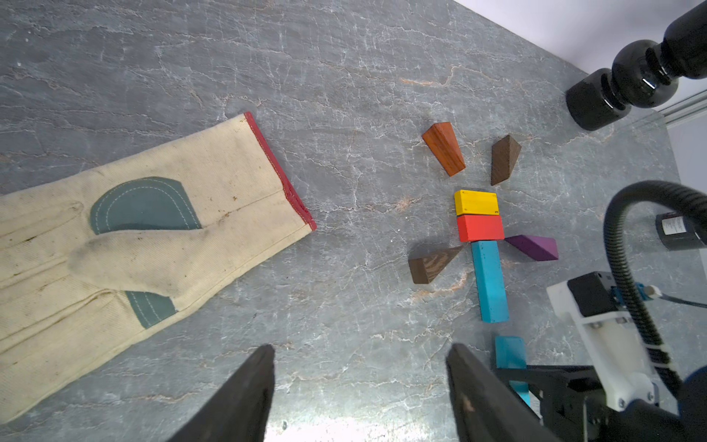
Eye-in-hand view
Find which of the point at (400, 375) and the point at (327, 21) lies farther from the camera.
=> The farther one is the point at (327, 21).
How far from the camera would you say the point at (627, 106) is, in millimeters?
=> The point at (627, 106) sits about 419 mm away.
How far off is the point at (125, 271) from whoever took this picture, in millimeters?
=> Roughly 183 mm.
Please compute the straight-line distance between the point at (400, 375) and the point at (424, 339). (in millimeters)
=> It comes to 43 mm.
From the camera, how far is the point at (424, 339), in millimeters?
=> Maybe 271 mm.
